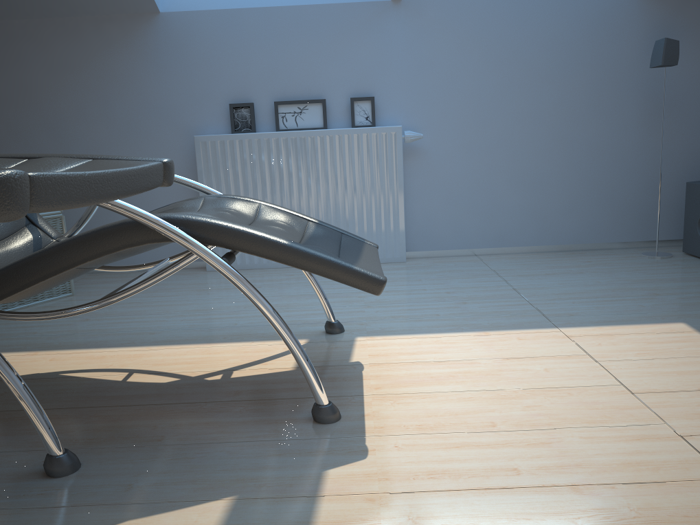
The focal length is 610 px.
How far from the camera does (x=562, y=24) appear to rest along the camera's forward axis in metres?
3.50

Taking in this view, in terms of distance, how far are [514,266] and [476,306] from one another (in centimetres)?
86

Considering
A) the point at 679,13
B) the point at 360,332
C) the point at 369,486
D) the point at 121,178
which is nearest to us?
the point at 121,178

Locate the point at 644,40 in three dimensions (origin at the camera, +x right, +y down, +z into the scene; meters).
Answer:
(1.70, -1.28, 3.52)

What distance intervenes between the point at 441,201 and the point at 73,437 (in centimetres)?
261

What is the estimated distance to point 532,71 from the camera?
3.55 metres

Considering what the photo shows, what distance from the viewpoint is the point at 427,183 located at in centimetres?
368

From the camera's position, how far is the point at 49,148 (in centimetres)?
364

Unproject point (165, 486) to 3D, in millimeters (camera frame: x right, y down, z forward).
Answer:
(-397, 480, 1308)

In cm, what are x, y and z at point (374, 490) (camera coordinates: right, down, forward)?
(5, 47, 125)

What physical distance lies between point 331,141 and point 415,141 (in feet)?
1.69

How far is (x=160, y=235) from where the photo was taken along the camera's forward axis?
1539 millimetres

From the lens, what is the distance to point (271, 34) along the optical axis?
139 inches

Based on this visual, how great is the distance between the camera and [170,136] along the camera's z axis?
11.9ft

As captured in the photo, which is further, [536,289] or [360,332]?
[536,289]

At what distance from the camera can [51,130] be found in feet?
11.9

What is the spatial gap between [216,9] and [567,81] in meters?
2.08

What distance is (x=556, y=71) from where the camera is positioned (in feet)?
11.6

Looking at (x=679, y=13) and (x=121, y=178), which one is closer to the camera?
(x=121, y=178)

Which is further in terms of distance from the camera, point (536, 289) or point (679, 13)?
point (679, 13)

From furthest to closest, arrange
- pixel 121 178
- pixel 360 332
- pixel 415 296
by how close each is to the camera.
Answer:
1. pixel 415 296
2. pixel 360 332
3. pixel 121 178

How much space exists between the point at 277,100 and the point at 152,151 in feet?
2.66

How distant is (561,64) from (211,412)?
292 cm
